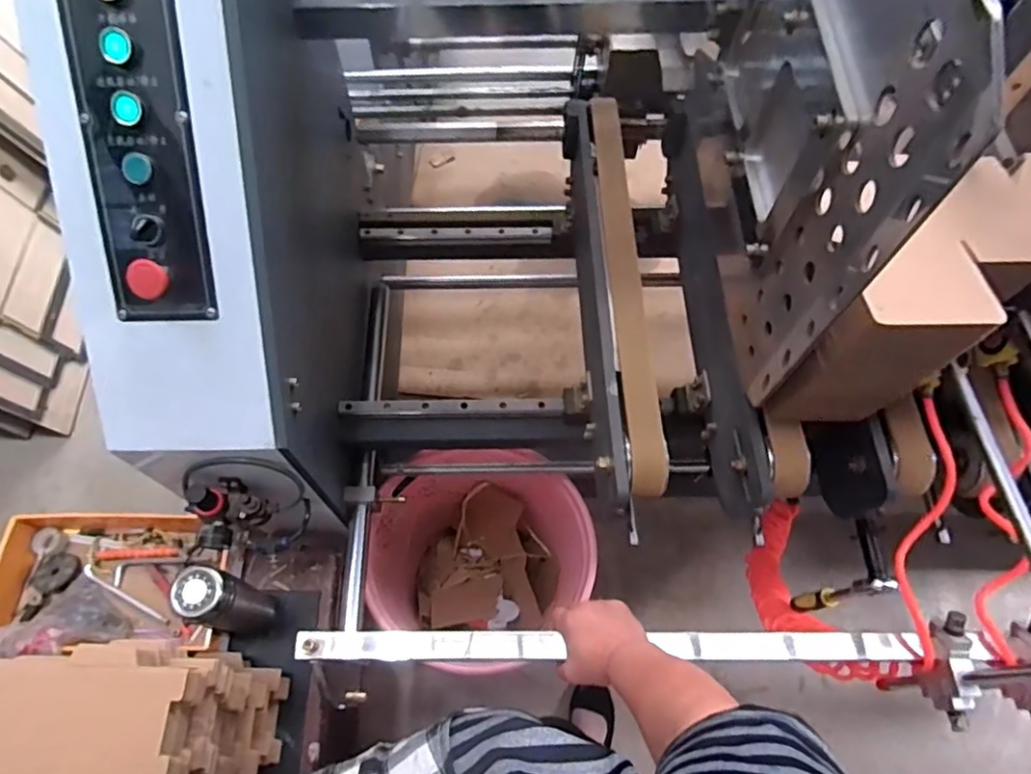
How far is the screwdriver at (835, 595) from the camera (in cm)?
87.8
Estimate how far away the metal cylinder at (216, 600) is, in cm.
87.4
